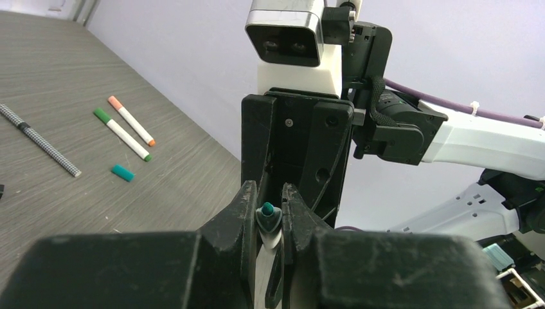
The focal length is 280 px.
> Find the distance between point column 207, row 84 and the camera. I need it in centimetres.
Estimated at 67.8 cm.
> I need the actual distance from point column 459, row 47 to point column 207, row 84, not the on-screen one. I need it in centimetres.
Best guess: 56.5 cm.
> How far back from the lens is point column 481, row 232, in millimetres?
It's about 367 mm away.
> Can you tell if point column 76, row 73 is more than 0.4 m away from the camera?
Yes
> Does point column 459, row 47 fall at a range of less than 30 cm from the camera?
No
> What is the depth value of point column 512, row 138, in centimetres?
Roughly 29.5 cm.
